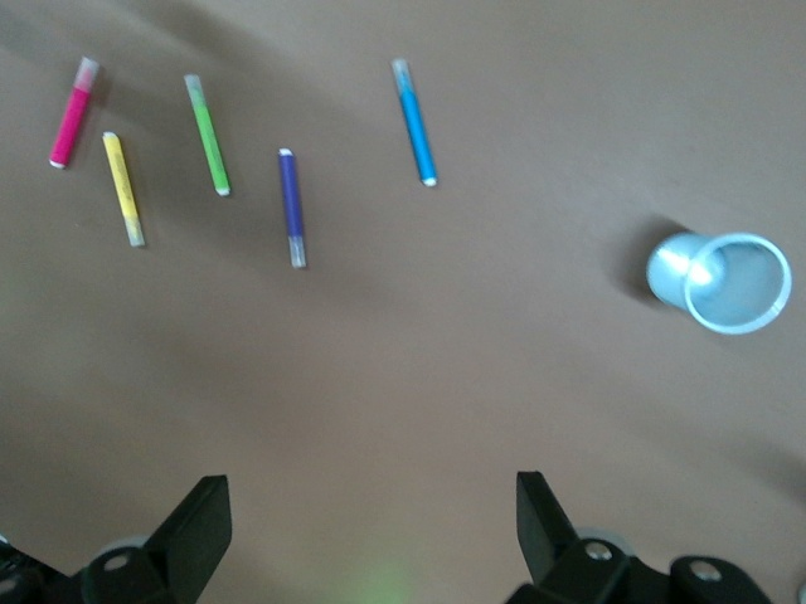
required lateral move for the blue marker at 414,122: Right.
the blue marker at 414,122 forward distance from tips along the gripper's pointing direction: 381 mm.
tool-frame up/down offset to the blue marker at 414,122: Up by 210 mm.
